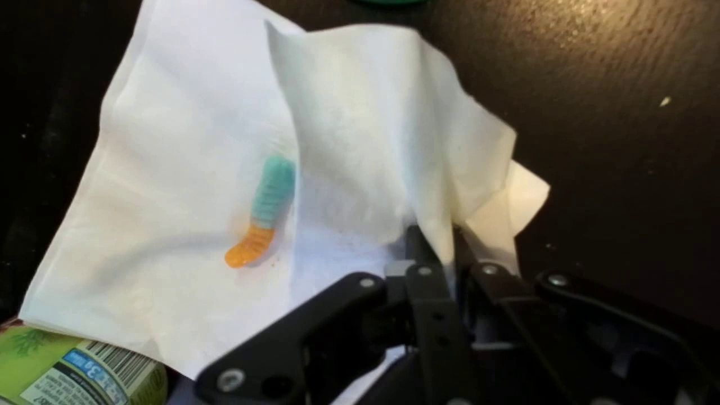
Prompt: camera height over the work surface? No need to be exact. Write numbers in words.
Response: seventeen centimetres

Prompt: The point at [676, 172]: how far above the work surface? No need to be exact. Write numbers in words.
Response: zero centimetres

